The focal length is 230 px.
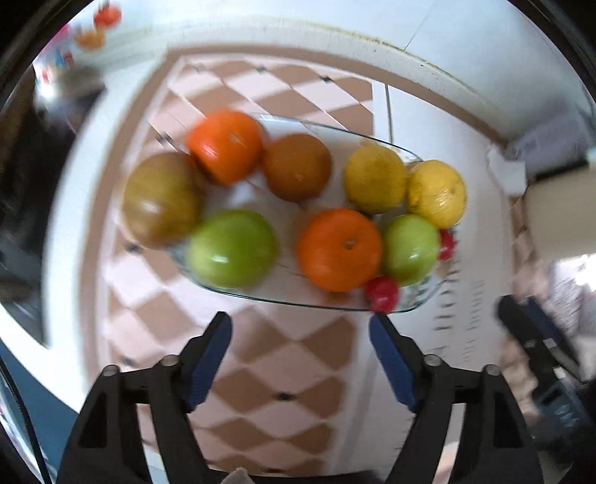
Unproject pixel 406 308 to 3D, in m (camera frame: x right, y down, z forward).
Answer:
(0.096, 0.050, 0.185)

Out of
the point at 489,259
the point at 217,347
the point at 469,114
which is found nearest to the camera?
the point at 217,347

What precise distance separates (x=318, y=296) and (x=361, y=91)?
260 mm

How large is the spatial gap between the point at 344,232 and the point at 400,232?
4.8 cm

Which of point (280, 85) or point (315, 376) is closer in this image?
point (315, 376)

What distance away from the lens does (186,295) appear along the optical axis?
0.618 ft

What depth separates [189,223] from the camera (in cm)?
12.9

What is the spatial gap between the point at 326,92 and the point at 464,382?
0.298 m

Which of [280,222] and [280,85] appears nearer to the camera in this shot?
[280,222]

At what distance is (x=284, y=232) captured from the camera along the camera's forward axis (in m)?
0.198

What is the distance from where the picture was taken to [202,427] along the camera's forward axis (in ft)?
0.573

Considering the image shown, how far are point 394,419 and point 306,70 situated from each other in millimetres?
451

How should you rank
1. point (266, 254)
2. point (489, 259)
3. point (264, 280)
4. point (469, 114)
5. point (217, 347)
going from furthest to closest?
point (469, 114)
point (489, 259)
point (264, 280)
point (266, 254)
point (217, 347)

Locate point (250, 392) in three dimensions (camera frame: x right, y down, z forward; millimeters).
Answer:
(-47, 135, 187)

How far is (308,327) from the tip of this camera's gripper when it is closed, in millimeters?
78

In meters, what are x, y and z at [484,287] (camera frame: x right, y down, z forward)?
(0.254, 0.048, 0.236)

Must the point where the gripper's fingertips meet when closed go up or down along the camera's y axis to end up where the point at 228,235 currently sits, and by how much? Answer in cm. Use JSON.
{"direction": "up", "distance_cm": 4.6}

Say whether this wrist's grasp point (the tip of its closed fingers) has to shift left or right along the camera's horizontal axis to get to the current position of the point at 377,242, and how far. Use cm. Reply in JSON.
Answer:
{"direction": "right", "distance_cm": 5.8}

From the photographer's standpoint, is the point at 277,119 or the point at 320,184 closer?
the point at 320,184

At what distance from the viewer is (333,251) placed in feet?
0.506

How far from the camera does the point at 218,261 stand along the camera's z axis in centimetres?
13.8

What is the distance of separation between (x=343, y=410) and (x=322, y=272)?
16.2 cm

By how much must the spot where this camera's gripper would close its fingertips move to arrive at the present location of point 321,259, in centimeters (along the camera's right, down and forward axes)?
(1.5, -3.0, 2.6)

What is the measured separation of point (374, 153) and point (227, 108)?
0.551ft

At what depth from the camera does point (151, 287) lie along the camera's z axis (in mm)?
184

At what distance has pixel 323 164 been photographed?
0.524 feet

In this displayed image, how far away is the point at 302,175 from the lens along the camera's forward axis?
0.154 meters
